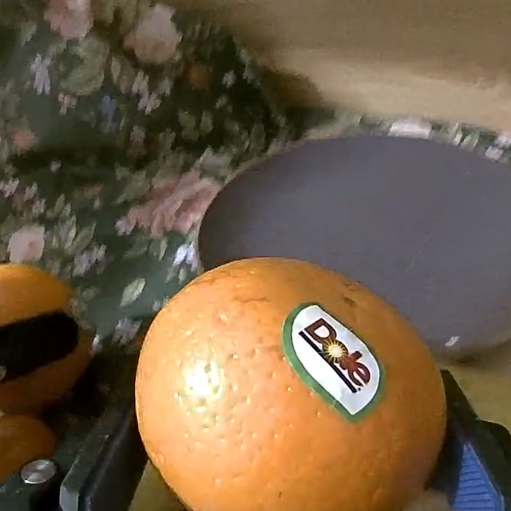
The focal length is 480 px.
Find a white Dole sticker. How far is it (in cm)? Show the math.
Location: (328, 354)
Opposite edges: (287, 319), (377, 399)
Size in the image = sqrt((377 - 287)^2 + (399 - 319)^2) = 120 px
Actual size: about 2.1 cm
Depth = focal length * actual size / size in the image = 480 * 2.1 / 120 = 8.4 cm
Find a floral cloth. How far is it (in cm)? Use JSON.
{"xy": [76, 125], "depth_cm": 31.6}
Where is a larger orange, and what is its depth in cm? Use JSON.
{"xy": [293, 402], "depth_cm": 7.6}
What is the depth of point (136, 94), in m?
0.316
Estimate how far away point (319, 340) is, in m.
0.082
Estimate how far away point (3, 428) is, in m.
0.148
